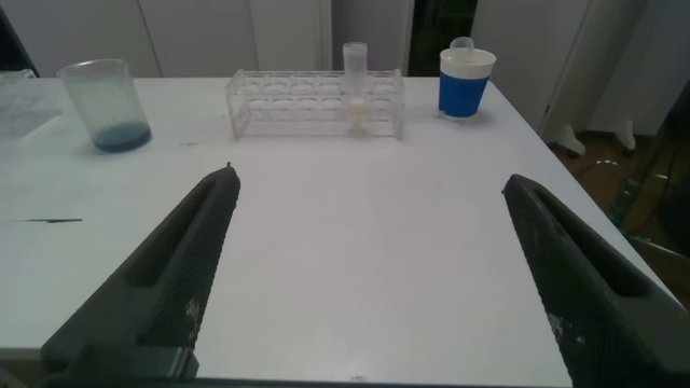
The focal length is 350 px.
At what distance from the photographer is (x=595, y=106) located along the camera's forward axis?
1.763 m

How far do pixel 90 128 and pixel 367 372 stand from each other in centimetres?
46.0

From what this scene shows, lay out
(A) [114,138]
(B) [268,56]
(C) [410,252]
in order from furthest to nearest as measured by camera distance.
1. (B) [268,56]
2. (A) [114,138]
3. (C) [410,252]

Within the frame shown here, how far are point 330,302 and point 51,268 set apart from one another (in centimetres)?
26.1

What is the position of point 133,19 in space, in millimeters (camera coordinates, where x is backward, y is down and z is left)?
(-1281, -659, 774)

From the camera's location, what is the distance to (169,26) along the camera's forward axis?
1.299m

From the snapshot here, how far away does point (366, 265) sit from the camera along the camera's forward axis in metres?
0.319

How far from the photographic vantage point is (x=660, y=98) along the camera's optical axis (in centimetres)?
167.7

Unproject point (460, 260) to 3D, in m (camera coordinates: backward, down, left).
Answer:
(-0.322, 0.057, -0.109)

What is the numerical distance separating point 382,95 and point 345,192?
17.6 centimetres

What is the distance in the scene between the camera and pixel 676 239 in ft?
3.969

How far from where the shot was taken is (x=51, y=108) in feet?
1.810

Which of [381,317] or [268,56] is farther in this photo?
[268,56]

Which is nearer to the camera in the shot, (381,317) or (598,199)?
(381,317)

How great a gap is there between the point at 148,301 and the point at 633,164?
2.126m

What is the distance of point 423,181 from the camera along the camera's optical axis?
41.6 centimetres

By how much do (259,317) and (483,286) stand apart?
0.190 meters

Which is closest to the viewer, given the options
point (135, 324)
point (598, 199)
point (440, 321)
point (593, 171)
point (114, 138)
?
point (135, 324)

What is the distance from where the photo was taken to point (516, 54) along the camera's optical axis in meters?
1.464

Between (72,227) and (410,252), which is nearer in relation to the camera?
(410,252)

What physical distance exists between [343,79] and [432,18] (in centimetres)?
246.0

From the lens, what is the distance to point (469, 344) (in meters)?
0.261

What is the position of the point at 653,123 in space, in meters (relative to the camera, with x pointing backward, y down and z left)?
(-1.751, -0.377, -1.574)
